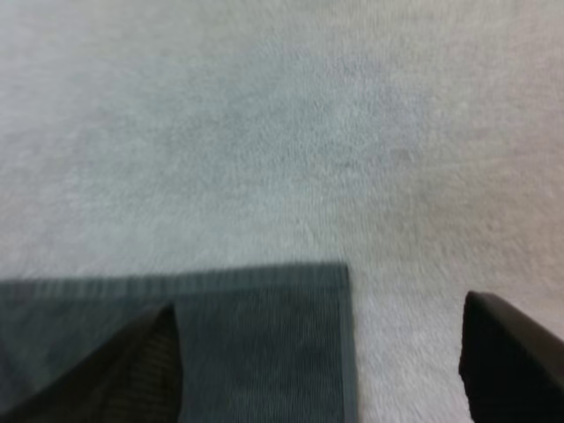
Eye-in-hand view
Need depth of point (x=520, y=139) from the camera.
31.3 cm
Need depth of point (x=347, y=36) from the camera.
35.0 cm
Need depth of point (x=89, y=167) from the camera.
38.5 cm
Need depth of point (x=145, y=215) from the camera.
36.7 cm
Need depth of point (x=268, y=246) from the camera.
34.1 cm
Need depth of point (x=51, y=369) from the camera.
36.4 cm
